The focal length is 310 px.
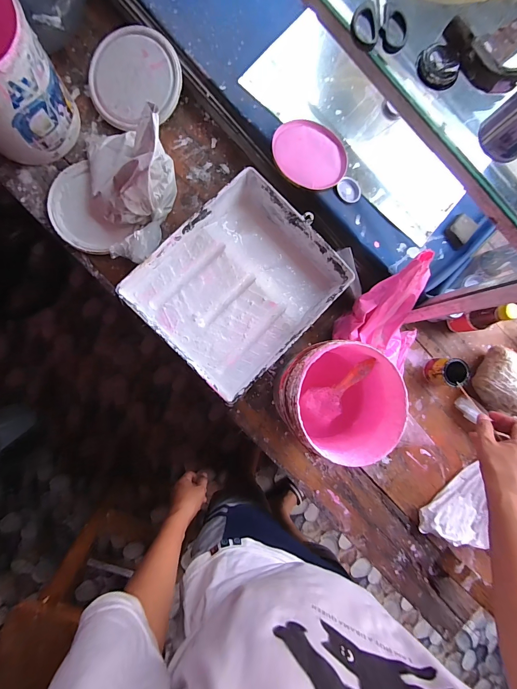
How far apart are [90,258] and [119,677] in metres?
0.601

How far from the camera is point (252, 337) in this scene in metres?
0.598

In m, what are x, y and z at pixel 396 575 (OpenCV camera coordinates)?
(0.282, 0.474, 0.636)

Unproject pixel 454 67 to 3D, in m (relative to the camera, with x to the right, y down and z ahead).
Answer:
(0.215, -0.304, 0.341)

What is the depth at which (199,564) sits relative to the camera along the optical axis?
53.1 centimetres

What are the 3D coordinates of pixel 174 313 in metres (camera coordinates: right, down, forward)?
(-0.156, -0.058, 0.578)

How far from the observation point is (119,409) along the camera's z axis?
4.299 feet

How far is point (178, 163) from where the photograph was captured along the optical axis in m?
0.627

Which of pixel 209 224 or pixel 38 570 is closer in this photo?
pixel 209 224

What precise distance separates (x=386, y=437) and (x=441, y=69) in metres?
0.467

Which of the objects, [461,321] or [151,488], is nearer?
[461,321]

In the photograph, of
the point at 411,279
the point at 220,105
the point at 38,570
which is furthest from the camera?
the point at 38,570

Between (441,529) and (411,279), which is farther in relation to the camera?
(441,529)

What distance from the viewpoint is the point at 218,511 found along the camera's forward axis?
25.88 inches

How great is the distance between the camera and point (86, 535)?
31.86 inches

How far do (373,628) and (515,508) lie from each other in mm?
253

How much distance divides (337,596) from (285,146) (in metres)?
0.716

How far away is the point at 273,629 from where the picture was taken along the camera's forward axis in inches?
10.94

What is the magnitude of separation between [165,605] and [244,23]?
1.049 m

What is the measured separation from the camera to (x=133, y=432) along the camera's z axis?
1.299 m

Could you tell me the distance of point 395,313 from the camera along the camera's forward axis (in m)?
0.580

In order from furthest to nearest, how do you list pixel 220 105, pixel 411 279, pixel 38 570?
pixel 38 570 > pixel 220 105 > pixel 411 279

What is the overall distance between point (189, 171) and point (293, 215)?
0.775ft
